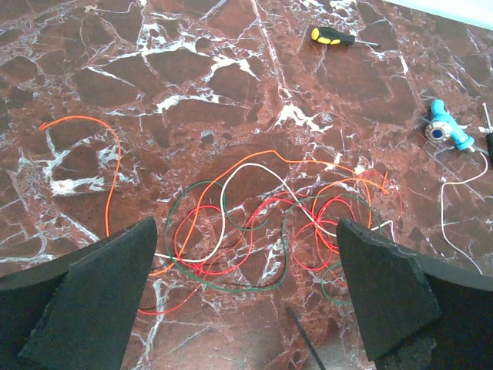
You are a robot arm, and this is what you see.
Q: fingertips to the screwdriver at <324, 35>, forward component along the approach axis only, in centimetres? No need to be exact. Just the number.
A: 41
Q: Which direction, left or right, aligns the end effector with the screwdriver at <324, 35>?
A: right
